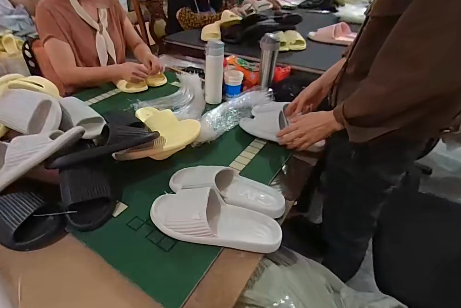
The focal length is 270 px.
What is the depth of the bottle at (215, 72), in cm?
99.2
